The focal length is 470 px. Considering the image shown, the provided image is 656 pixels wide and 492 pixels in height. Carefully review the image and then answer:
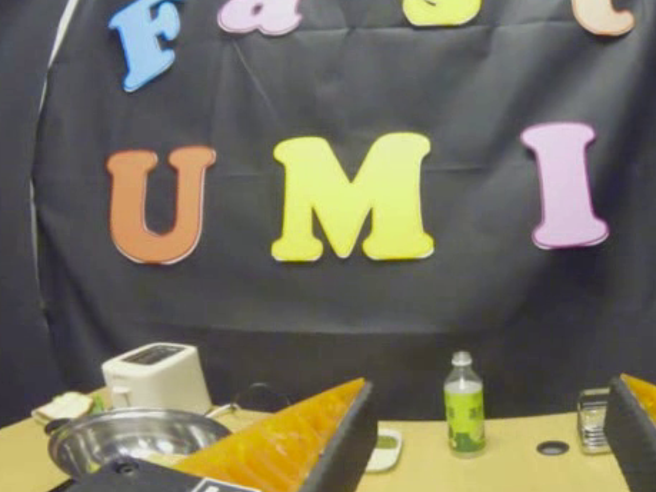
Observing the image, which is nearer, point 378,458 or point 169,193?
point 378,458

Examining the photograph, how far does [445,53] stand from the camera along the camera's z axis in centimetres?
95.4

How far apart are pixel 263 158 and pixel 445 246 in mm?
483

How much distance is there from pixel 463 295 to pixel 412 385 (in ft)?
0.840

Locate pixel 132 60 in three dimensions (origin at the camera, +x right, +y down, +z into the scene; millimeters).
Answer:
(-588, -536, 1100)

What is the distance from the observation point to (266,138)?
106.7 cm

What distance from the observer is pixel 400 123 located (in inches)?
38.85

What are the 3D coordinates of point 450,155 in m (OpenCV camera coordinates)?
(0.263, -0.225, 0.952)

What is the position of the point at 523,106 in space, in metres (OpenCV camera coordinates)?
(0.420, -0.353, 0.901)

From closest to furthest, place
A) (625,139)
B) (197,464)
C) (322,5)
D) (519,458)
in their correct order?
1. (197,464)
2. (519,458)
3. (625,139)
4. (322,5)

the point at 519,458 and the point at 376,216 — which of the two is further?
the point at 376,216

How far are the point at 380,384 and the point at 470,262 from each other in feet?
1.201

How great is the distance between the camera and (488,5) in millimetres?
925

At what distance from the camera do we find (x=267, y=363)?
1029 millimetres

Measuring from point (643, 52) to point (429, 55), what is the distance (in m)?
0.519

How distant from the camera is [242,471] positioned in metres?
0.100

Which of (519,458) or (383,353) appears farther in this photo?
(383,353)

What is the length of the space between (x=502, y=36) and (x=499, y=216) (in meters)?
0.492

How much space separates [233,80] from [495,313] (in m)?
0.897

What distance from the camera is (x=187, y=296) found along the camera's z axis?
1077 mm

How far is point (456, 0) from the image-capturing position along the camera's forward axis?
946 mm

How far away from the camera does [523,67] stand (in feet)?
2.921

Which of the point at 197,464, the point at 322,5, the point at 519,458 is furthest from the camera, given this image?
the point at 322,5
